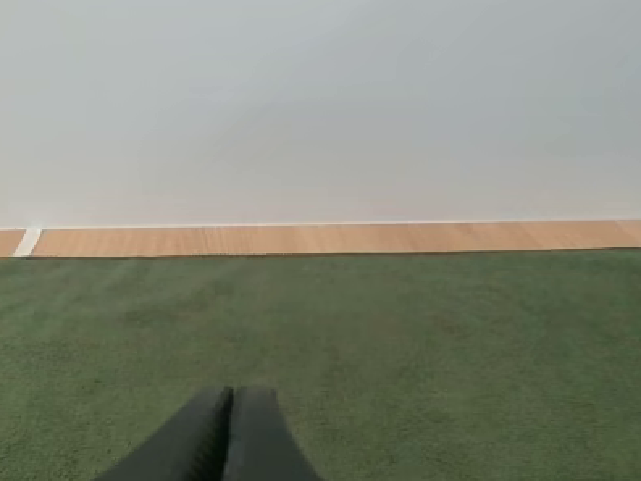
Q: Give me the range from the camera to pixel (67,378). (in centimeters) Digits only.
A: 32.4
Q: Looking at this photo, what's the depth of pixel (428,478)? (in centimeters) Digits only.
A: 27.9
Q: Give an estimate of the distance between pixel (514,54) and pixel (67,378). (in centimeters) Digits only.
A: 36.3
Q: How far does pixel (367,70) lie from the point of view of this shot? (in centimeters) Digits only.
A: 44.6
Q: What is the true 3D distance from pixel (150,472) to pixel (428,478)? (in centimeters) Digits only.
A: 22.4
